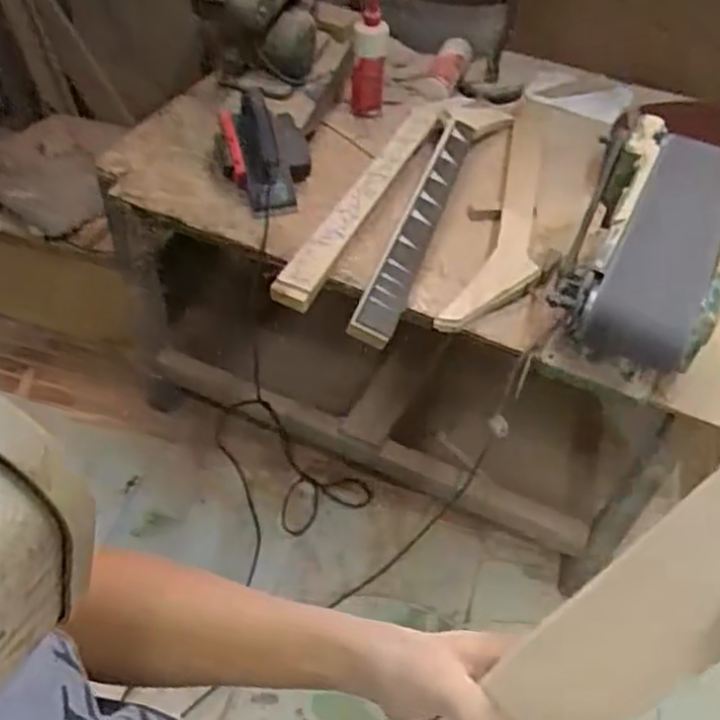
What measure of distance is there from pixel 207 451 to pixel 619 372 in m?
0.967

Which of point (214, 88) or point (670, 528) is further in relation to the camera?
point (214, 88)

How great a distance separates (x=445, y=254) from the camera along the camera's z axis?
1134 mm

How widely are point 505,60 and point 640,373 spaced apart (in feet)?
2.773

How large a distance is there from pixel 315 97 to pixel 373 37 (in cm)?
23.5

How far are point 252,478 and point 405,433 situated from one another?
365 millimetres

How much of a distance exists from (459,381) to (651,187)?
2.567 feet

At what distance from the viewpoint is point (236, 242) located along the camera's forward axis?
1.153m

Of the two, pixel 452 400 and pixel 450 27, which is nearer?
pixel 450 27

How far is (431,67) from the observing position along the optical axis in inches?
54.68

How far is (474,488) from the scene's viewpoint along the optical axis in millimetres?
1489

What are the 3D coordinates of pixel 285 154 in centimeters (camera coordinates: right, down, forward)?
(-12.1, -33.3, 116.6)

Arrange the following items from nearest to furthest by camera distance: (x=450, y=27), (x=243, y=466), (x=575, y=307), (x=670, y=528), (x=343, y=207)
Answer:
(x=670, y=528), (x=575, y=307), (x=343, y=207), (x=450, y=27), (x=243, y=466)

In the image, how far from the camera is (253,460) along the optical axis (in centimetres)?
162.4

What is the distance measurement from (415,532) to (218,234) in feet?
2.585

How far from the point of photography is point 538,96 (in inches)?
58.73

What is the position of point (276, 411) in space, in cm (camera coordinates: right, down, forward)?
(-17.7, 11.0, 152.5)

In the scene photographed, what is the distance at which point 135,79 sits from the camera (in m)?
1.753

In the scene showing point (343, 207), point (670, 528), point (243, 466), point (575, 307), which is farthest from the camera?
point (243, 466)

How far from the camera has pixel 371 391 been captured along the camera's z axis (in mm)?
1695

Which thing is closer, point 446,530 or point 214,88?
point 214,88

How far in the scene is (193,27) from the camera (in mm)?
1566

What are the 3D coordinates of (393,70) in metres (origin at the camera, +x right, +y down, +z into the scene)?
(0.065, -0.564, 1.402)
